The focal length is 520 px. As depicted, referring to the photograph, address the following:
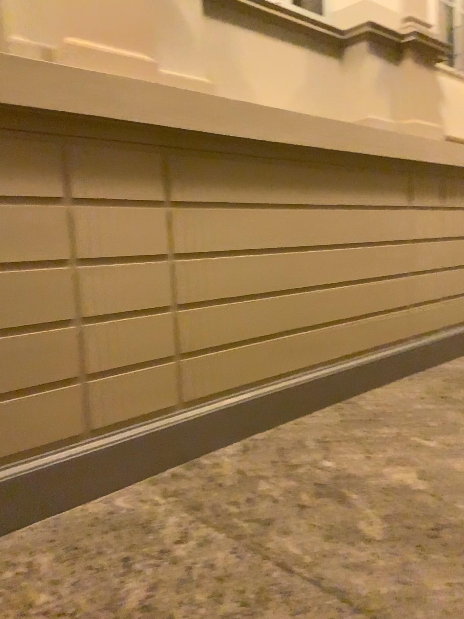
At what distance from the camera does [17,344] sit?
2.48m

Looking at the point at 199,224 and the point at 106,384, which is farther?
the point at 199,224

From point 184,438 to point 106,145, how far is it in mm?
1747

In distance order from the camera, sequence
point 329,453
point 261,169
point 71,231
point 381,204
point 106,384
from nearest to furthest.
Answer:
point 71,231, point 106,384, point 329,453, point 261,169, point 381,204

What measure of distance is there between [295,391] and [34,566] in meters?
2.21

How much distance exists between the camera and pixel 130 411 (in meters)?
2.97

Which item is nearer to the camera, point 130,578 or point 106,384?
point 130,578

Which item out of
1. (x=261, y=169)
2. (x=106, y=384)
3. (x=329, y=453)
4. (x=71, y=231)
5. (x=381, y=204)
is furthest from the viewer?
(x=381, y=204)

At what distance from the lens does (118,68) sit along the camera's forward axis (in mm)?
2733

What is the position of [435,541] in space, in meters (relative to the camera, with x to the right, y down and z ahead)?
(0.85, 0.97, 2.20)

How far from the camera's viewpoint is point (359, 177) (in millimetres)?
4428

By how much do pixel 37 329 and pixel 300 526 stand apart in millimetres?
1542

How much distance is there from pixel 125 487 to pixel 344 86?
374 centimetres

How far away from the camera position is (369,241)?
459 centimetres

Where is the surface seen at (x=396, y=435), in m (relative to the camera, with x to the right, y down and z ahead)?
(1.05, 0.81, 3.37)

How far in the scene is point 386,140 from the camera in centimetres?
443

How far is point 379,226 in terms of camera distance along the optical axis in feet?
15.4

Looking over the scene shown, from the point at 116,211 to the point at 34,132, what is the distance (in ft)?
1.83

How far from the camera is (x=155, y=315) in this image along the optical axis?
3.04 metres

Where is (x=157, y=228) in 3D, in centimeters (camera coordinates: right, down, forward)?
(-43, -46, 301)

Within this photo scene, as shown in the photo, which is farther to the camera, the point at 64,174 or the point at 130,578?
the point at 64,174

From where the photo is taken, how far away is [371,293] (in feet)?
15.3

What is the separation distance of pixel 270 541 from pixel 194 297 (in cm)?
151
